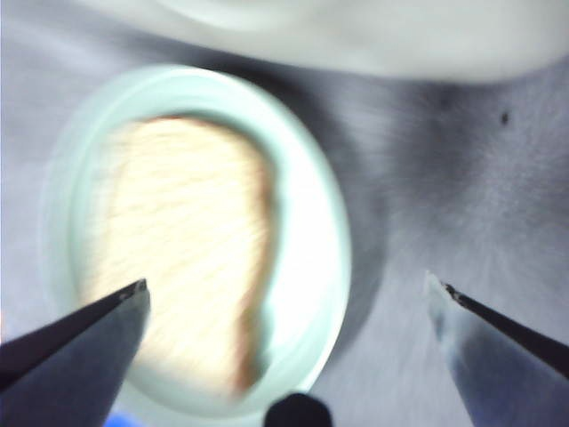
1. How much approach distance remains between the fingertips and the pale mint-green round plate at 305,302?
67 millimeters
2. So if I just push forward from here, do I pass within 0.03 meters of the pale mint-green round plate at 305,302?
Nope
